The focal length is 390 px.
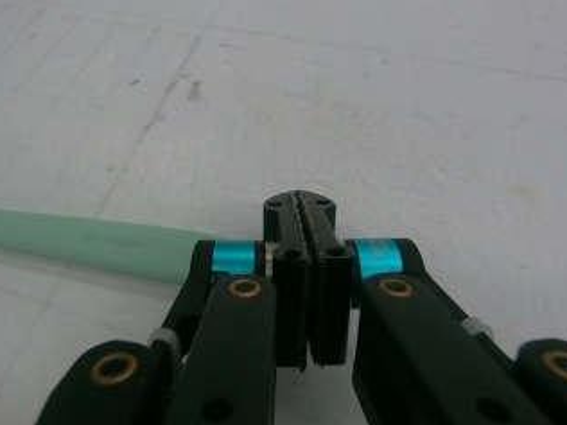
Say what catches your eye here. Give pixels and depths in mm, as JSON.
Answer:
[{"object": "mint-green handle", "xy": [54, 237], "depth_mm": 113}]

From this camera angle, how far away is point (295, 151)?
13.2 cm

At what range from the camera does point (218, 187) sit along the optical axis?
0.12 meters

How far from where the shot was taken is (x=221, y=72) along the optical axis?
151mm

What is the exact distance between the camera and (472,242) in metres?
0.12

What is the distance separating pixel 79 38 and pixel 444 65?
15.1 cm

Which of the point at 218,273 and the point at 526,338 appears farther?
the point at 526,338

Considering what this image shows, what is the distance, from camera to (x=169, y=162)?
0.421 ft

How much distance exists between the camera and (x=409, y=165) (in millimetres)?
130

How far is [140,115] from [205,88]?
2.6 centimetres

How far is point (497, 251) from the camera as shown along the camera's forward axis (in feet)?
0.38

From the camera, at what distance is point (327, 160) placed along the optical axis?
0.13 m

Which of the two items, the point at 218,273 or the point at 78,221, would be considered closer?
the point at 218,273

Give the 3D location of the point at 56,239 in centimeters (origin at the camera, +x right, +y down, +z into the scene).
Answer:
(-6.8, 0.8, 11.2)

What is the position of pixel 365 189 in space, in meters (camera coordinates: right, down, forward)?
(0.025, -0.007, 0.125)

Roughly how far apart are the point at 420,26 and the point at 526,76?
4.6 cm

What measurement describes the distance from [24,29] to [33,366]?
0.488ft

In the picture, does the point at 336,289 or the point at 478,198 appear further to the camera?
the point at 478,198
